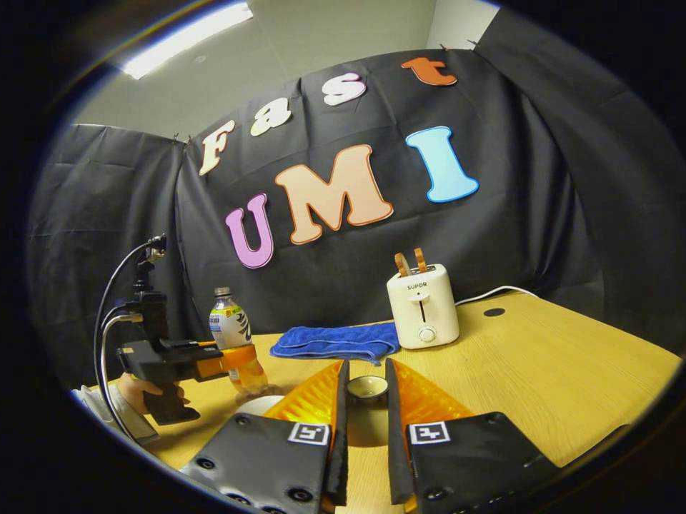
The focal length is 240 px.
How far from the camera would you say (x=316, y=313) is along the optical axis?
2.689 feet

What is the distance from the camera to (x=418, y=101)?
704mm

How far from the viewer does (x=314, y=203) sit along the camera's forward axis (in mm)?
812

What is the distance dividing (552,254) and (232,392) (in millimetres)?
890

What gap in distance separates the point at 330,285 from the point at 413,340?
440 mm

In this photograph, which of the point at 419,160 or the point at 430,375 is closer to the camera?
the point at 430,375

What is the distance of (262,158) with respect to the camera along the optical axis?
926 millimetres

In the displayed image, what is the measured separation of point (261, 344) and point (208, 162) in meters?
1.187

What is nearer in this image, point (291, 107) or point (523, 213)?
point (523, 213)

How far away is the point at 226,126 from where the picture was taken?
1117mm

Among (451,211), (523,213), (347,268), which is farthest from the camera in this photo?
(347,268)

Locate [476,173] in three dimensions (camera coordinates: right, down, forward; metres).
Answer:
(0.404, -0.301, 0.577)

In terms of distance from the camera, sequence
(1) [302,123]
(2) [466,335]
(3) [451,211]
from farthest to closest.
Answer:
(1) [302,123] → (3) [451,211] → (2) [466,335]

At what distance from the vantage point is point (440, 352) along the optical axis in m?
0.368

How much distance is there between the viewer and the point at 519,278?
1.684 feet

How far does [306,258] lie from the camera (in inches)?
32.51

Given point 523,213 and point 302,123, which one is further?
point 302,123

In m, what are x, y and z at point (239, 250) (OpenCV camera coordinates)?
(-0.450, -0.036, 0.929)

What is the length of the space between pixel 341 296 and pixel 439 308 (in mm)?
449

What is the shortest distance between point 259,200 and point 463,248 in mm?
798

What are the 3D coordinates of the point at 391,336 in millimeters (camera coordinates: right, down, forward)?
(102, 196, 462)

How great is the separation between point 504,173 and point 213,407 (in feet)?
3.139

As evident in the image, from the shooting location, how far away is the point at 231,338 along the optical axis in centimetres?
29.3
